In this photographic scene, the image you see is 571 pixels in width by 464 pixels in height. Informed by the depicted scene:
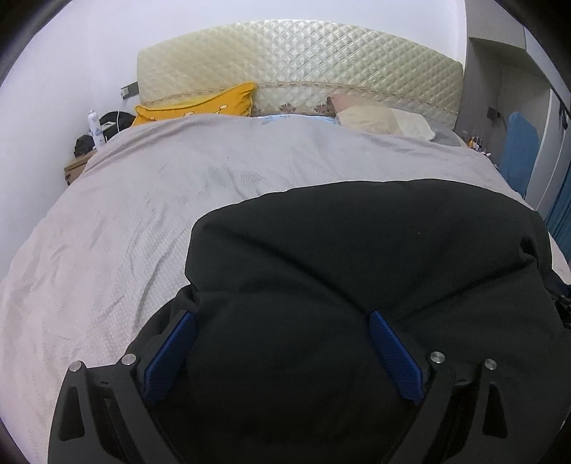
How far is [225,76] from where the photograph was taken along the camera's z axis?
76.7 cm

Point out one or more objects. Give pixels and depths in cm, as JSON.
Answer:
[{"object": "grey bedspread", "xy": [150, 214], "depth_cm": 33.9}, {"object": "black garment", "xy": [357, 271], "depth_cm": 11.1}]

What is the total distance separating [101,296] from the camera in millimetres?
222

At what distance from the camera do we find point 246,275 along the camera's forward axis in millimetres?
111

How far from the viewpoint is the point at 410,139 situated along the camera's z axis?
601 millimetres

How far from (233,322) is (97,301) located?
26.0cm

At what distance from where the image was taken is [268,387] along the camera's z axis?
0.260 ft

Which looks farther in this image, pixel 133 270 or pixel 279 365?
pixel 133 270

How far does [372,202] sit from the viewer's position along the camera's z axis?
119 mm

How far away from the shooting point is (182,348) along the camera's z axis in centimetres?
8.4

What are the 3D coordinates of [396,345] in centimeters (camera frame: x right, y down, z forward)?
(4.6, 3.9, 7.5)

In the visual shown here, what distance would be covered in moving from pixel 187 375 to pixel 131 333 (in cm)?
18.0

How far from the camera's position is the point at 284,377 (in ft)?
0.271

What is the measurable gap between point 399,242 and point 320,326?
0.062 m

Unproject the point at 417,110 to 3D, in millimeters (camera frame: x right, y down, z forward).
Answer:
(702, -720, 811)

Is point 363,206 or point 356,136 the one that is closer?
point 363,206

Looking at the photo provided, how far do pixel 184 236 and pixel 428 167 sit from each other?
0.596m

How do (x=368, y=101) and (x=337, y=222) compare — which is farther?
(x=368, y=101)
